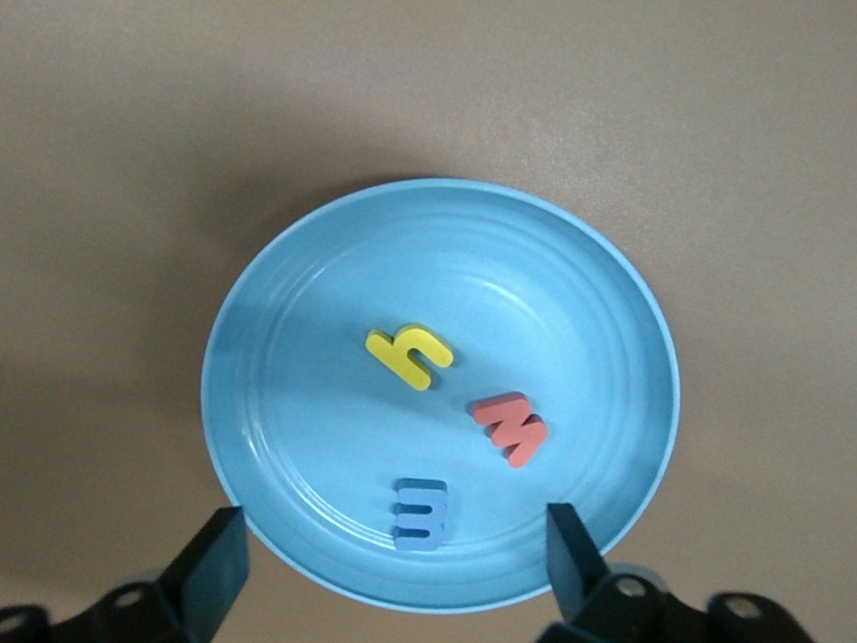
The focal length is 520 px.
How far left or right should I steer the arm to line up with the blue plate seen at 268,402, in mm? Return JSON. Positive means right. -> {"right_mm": -61}
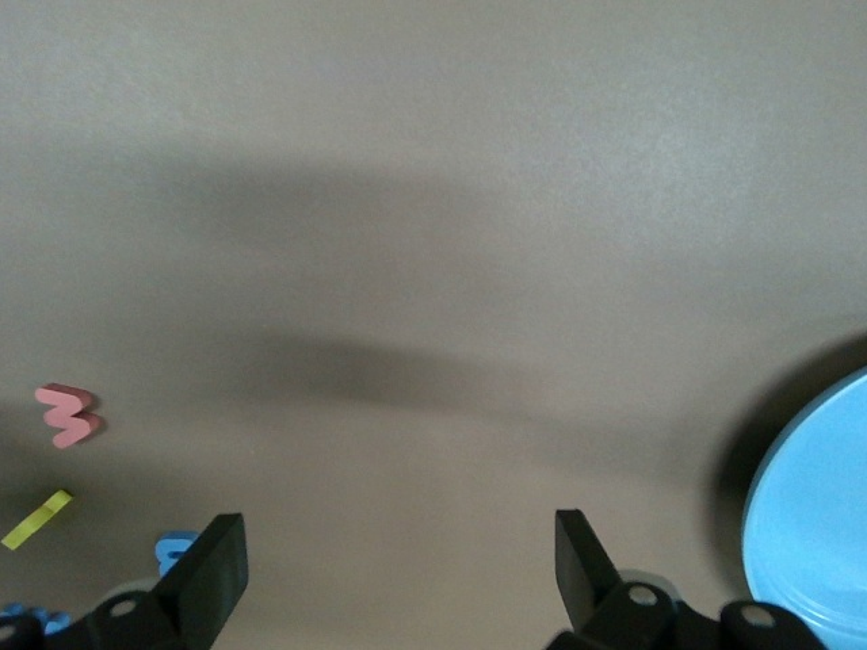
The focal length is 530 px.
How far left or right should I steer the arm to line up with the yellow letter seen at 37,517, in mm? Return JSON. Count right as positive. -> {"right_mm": -212}
